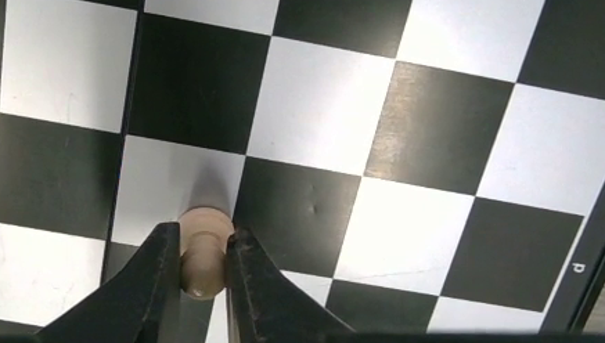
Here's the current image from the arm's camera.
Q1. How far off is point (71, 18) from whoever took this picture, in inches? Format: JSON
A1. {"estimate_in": 5.4}

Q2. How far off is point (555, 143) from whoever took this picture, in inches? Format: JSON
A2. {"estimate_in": 6.6}

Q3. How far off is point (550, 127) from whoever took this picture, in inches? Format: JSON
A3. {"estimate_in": 6.5}

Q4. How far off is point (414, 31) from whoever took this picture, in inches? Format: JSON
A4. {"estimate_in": 5.9}

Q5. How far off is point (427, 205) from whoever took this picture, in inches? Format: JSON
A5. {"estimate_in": 6.6}

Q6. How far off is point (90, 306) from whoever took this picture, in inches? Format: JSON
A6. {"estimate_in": 3.4}

